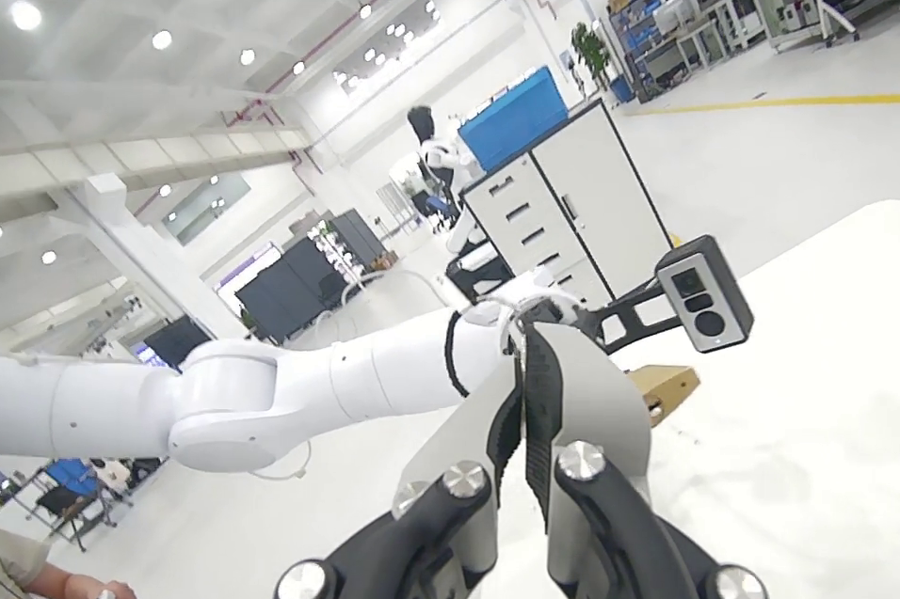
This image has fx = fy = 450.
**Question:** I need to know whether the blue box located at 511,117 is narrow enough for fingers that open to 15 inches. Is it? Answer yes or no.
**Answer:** yes

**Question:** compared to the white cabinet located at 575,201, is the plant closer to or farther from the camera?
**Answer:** farther

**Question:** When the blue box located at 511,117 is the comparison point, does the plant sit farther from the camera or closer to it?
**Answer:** farther

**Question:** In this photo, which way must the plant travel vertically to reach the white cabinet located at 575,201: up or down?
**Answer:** down

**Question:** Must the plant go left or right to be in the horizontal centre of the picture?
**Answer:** left

